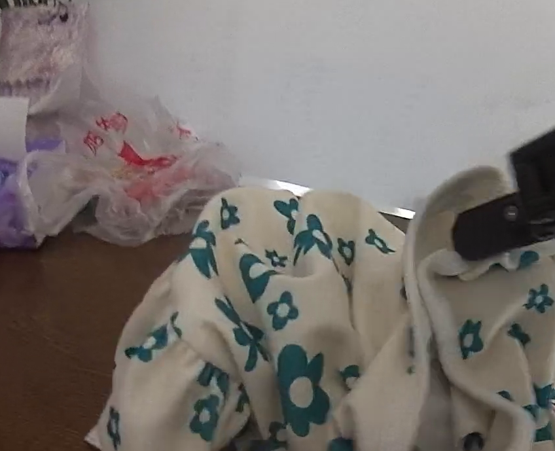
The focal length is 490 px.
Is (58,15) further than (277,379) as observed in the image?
Yes

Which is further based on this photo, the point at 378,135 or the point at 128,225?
the point at 378,135

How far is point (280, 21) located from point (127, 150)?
0.762 ft

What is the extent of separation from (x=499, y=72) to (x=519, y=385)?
1.536ft

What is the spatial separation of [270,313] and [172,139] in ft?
1.437

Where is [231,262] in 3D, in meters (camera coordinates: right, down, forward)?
(-0.017, 0.014, 0.184)

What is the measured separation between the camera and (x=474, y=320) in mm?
147

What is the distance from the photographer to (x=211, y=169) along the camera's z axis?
49.4cm

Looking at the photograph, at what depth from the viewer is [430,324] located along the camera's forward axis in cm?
14.5

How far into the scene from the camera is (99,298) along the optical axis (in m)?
0.345

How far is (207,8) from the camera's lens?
1.860 ft

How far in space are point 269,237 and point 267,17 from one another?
0.443 metres

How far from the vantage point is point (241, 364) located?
157 mm

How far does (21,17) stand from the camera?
51.1 centimetres

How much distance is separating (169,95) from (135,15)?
4.95 inches

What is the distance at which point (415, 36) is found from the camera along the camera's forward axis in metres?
0.520

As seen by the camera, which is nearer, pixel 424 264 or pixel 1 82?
pixel 424 264

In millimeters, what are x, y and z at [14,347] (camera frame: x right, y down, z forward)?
(-176, 70, 282)

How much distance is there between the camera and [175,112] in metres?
0.619

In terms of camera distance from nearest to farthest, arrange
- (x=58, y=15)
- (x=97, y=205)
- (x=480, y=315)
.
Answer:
(x=480, y=315) → (x=97, y=205) → (x=58, y=15)

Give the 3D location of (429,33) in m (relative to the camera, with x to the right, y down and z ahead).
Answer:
(0.164, -0.230, 0.514)

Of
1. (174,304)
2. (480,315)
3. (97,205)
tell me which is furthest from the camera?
(97,205)

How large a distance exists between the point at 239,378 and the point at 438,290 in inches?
2.87
